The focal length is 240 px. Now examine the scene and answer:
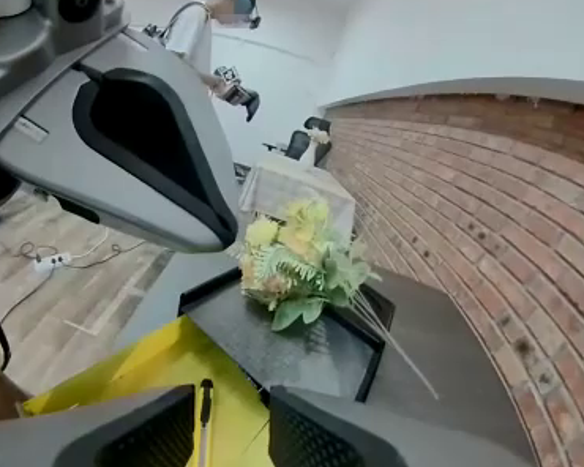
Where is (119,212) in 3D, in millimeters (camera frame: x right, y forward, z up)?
(-76, 90, 12)

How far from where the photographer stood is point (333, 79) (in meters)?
3.095

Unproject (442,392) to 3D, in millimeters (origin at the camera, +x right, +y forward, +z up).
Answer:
(284, 353, -264)

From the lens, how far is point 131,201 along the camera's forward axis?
0.093m

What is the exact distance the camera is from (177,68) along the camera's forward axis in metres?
0.116

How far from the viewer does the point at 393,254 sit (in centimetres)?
114.4

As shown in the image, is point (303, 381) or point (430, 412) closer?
point (303, 381)

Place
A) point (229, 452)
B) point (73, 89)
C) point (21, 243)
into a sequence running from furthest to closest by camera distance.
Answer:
point (21, 243) > point (229, 452) > point (73, 89)

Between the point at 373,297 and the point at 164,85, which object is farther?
the point at 373,297

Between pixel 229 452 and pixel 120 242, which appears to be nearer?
pixel 229 452

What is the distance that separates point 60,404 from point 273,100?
4.198 meters

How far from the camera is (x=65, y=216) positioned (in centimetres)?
135.1

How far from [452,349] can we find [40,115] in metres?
0.707

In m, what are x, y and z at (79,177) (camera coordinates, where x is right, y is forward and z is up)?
(-0.092, 0.081, 0.029)

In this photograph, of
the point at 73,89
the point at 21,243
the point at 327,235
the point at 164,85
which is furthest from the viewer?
the point at 21,243

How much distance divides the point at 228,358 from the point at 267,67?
4291 mm

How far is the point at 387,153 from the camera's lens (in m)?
1.501

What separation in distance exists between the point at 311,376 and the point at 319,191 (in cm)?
124.5

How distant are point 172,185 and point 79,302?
4.299ft

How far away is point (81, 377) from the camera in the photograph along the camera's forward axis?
12.5 centimetres

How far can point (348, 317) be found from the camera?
30.0cm

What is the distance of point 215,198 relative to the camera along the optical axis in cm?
11.8

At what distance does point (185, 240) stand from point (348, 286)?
0.542 ft
